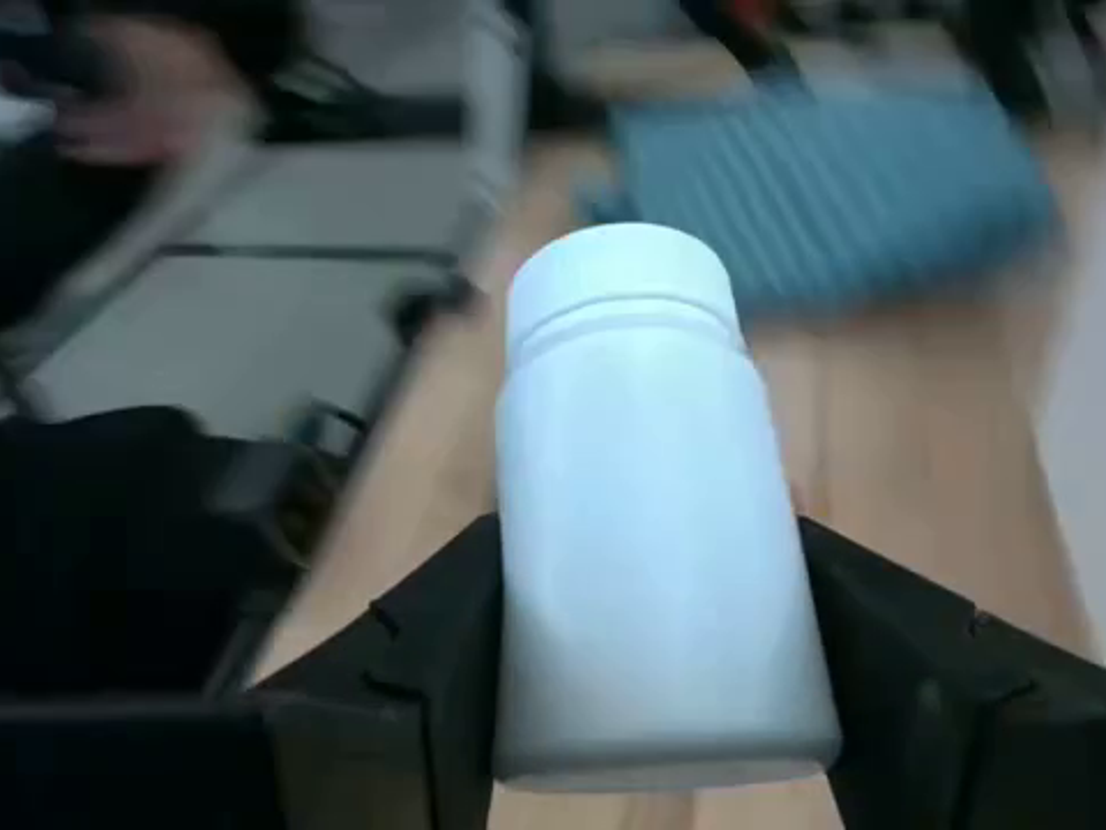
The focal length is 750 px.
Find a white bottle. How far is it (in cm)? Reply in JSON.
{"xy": [664, 690], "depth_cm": 7.5}
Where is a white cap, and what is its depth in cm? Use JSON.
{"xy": [632, 261], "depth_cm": 10.4}
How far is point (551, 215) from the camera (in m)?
0.540
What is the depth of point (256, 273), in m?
2.181
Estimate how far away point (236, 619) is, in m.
0.333
